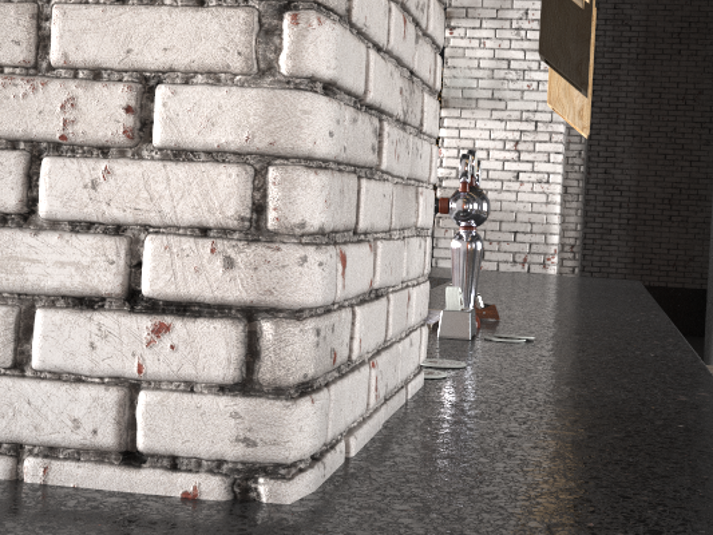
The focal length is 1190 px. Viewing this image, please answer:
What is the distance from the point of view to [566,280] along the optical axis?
5.21 meters

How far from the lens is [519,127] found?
26.1ft

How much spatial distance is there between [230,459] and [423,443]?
357 mm

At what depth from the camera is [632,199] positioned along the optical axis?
14609mm

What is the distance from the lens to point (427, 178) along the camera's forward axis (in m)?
1.73

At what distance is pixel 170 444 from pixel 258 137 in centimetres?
28

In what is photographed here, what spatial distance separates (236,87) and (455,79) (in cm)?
713

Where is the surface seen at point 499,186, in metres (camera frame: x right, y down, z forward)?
(0.97, -0.55, 8.02)

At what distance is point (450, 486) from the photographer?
1.16 meters

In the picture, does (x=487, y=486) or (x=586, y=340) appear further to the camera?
(x=586, y=340)

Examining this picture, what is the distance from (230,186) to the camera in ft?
3.45

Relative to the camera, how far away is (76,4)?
1076mm

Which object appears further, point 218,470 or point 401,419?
point 401,419

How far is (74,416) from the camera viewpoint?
1.09 meters

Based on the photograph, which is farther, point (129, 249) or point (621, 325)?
point (621, 325)

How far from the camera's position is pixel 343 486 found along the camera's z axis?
1.14 metres

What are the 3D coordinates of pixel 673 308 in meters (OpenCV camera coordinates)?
(3.92, 0.51, 14.52)

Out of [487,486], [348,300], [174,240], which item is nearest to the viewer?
[174,240]

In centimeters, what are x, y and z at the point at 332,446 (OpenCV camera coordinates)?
(-2, 18, 121)

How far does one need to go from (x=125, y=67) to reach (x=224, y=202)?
0.50 ft

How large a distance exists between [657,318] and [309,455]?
2394 mm

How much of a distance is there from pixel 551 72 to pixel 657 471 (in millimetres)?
2433

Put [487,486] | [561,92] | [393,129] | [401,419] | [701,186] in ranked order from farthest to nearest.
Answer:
[701,186], [561,92], [401,419], [393,129], [487,486]
